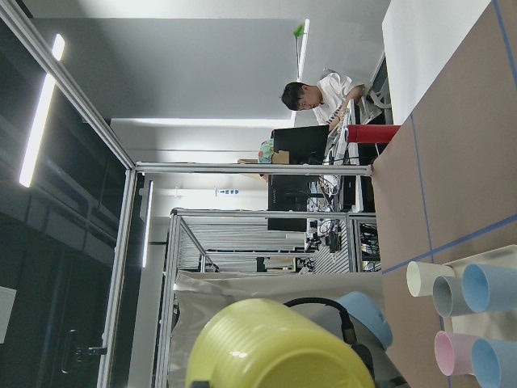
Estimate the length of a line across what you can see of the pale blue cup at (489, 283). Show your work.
True size ≈ 6.8 cm
Edge pixels: (489, 265), (489, 310)
Size in the image = 310 - 265 = 45 px
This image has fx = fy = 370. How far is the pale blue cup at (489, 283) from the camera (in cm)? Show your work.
Distance = focal length · true size / size in the image = 370 · 6.8 / 45 = 55.9 cm
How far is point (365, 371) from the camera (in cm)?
17.9
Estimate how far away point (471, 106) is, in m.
0.76
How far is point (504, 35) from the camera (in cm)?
65.1
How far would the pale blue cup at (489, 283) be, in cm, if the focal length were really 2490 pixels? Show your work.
Distance = focal length · true size / size in the image = 2490 · 6.8 / 45 = 376.3 cm
